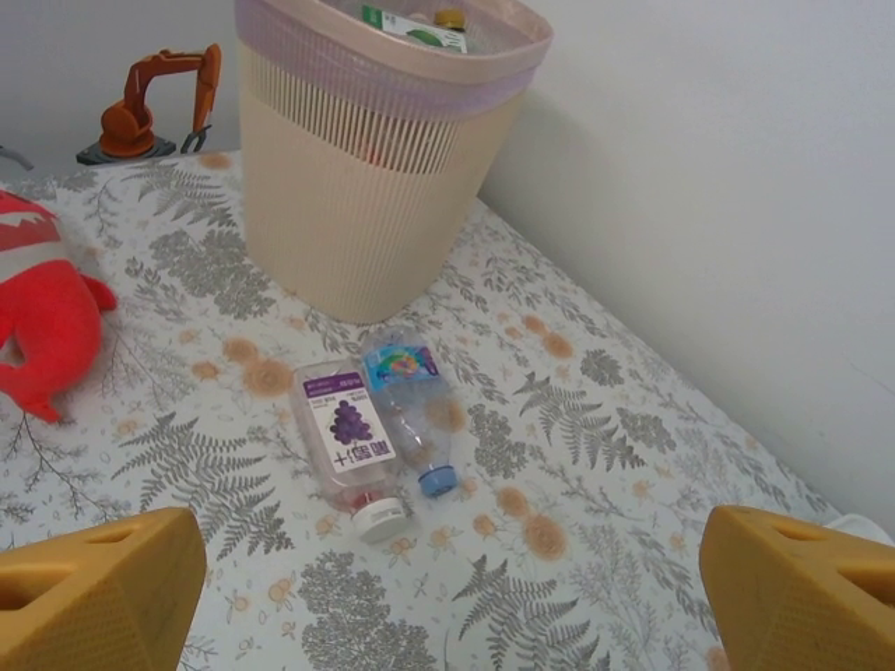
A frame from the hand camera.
Operator: How far from the camera would you say the bin at pixel x=357, y=182 is in millimeters?
Robot: 467 millimeters.
Operator: How far from the camera would you say the blue-capped bottle at pixel x=410, y=415 is in millimeters?
Robot: 493 millimeters.
Operator: How far from the camera would you say the grape-label bottle at pixel x=346, y=436 is in millimeters?
Robot: 453 millimeters.
Operator: If the gripper were to line up with the grape-label bottle at pixel x=346, y=436, would it shift left or right?
Robot: Left.
Operator: Give the lateral move that would center the gripper on the blue-capped bottle at pixel x=410, y=415. Report lengths in millimeters.
Robot: 35 millimeters to the left.
Operator: The bin at pixel x=357, y=182 right of the gripper?
Robot: No.
